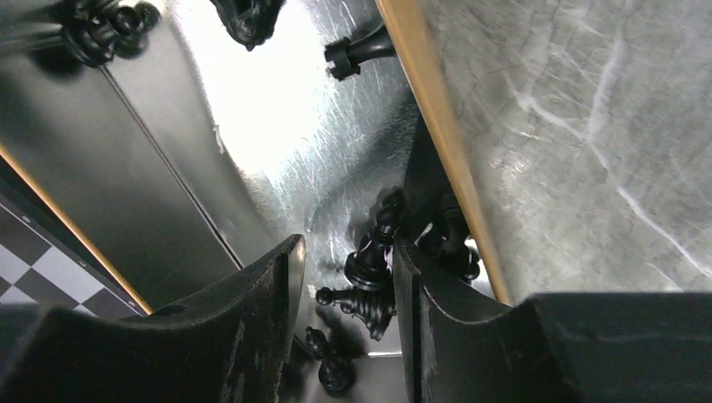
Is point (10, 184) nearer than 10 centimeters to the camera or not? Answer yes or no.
no

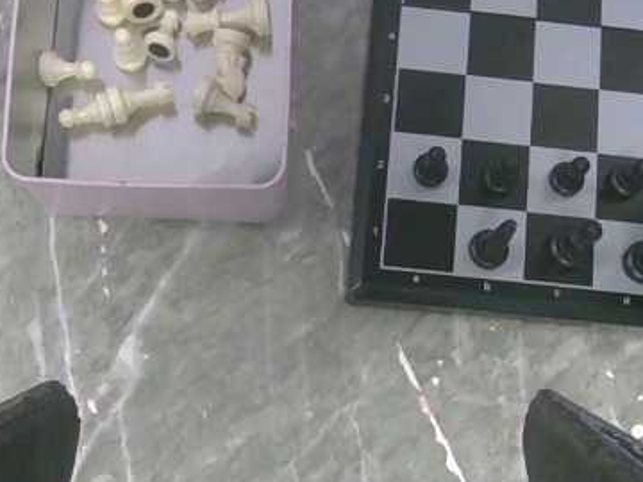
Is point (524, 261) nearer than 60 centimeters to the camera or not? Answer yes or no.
yes

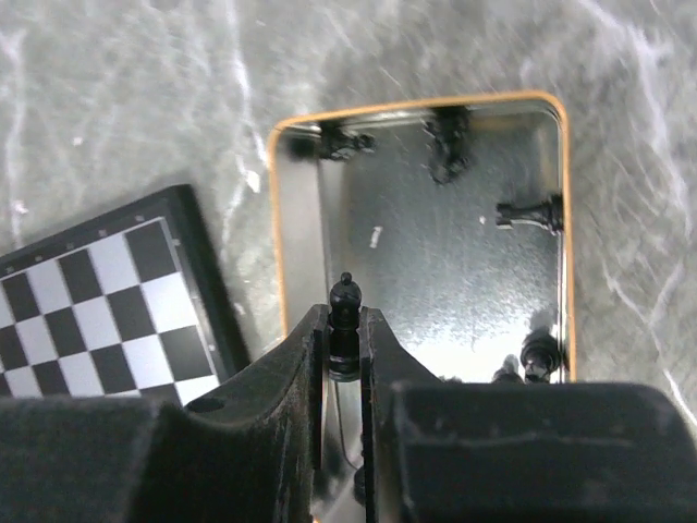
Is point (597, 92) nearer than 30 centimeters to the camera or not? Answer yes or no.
yes

